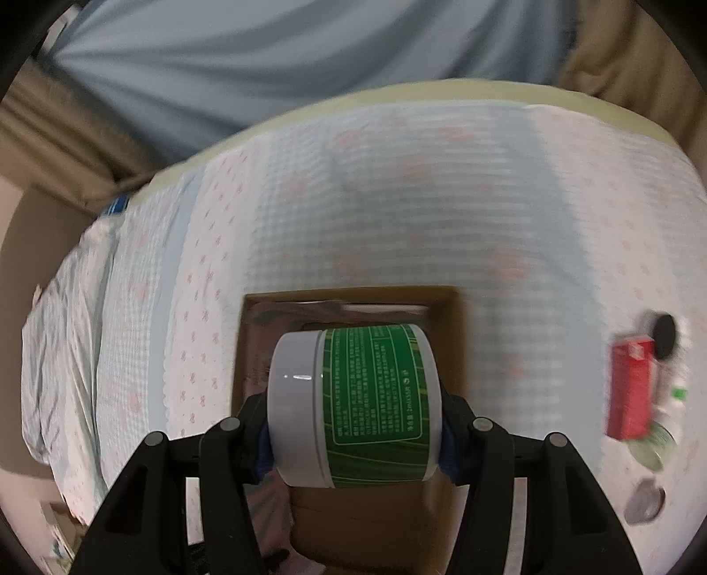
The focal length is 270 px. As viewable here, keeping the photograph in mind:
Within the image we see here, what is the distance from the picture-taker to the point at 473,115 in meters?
0.290

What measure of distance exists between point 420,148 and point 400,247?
145 millimetres

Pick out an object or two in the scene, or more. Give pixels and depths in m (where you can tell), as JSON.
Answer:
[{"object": "black-lidded jar", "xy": [663, 336]}, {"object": "red carton", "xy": [630, 389]}, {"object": "small silver container", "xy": [645, 504]}, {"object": "bed", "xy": [442, 199], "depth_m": 0.277}, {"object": "pale blue curtain", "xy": [287, 67]}, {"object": "pale green jar", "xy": [656, 442]}]

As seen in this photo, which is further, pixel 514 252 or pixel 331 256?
pixel 331 256

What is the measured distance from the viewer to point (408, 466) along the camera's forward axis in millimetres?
77

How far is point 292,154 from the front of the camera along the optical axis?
1.190ft

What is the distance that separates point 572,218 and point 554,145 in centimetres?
11.8

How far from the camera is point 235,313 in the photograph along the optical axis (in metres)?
0.323

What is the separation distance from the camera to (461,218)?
0.874 feet

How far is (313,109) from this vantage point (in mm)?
392

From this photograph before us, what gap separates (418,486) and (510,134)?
430 mm

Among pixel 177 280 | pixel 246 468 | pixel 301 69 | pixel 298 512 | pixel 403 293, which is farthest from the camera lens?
pixel 301 69

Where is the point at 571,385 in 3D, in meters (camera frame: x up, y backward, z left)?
(-0.085, -0.193, -0.215)

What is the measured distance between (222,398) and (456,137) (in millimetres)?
452

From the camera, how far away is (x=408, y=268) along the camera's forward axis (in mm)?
271

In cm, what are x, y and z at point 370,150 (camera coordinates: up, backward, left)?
(19.9, -32.2, -2.1)

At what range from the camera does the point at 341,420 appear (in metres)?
0.078

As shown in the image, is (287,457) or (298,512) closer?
(287,457)
